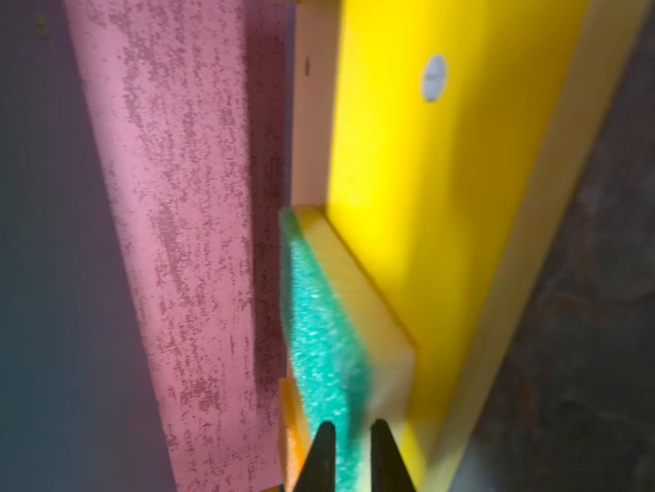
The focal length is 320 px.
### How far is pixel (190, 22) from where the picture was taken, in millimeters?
296 millimeters

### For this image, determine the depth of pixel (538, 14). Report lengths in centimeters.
5.2 centimeters

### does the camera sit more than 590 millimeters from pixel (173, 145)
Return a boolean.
false

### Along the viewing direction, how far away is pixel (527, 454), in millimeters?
70 millimeters

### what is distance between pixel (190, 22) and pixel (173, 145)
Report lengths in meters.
0.104 meters

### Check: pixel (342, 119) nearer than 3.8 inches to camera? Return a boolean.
false

